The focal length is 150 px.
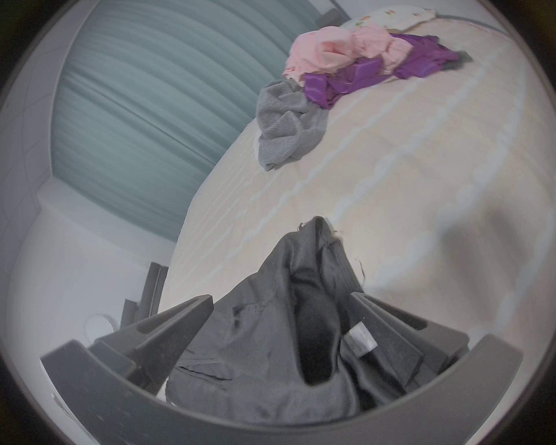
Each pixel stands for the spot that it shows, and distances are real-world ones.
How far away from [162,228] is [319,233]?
2706 mm

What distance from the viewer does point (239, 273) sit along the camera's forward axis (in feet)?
0.742

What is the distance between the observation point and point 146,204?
1.684 meters

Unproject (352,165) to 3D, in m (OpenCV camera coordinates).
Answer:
(0.087, -0.065, 0.156)

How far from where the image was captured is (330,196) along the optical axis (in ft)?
0.533

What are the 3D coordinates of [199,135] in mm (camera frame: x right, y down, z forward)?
(-750, -833, 1214)

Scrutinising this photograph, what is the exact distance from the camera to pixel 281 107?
8.71 inches

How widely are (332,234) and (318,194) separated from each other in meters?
0.058

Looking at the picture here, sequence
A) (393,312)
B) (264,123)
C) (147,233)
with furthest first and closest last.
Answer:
(147,233), (264,123), (393,312)

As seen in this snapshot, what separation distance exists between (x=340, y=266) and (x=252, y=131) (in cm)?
76.5

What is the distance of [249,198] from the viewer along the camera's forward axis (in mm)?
315

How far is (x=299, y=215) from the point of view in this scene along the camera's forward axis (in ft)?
0.607

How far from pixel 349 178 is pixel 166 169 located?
1.912 meters

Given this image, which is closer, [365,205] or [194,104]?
[365,205]

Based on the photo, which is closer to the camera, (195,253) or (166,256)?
(195,253)

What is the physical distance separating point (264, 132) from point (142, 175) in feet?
6.578

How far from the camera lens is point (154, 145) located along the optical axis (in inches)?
46.31

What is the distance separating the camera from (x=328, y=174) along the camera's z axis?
0.179 meters

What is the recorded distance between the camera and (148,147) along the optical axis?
3.856ft

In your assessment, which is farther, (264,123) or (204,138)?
(204,138)

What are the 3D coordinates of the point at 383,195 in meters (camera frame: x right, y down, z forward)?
(0.096, -0.024, 0.117)

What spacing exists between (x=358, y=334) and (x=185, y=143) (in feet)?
5.731

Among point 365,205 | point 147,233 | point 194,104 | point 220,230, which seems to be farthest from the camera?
point 147,233
